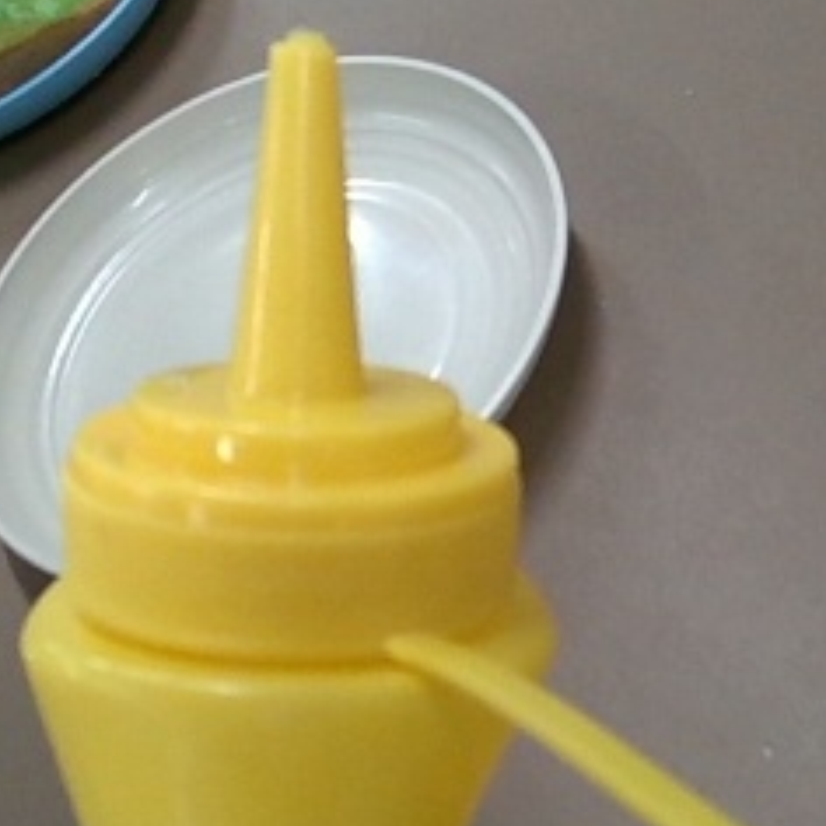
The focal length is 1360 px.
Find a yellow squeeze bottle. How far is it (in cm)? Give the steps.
Position in the image: (288, 509)
Endpoints: (63, 579), (498, 752)
Size in pixels = √((498 − 63)² + (752 − 579)²) = 468 px
True size ≈ 3.9 cm
Distance from the camera = focal length × true size / size in pixels = 1360 × 3.9 / 468 = 11.3 cm
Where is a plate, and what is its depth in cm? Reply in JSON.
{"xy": [117, 292], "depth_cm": 45.2}
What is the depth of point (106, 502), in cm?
10.8
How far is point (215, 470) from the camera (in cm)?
10.8
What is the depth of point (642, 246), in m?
0.394
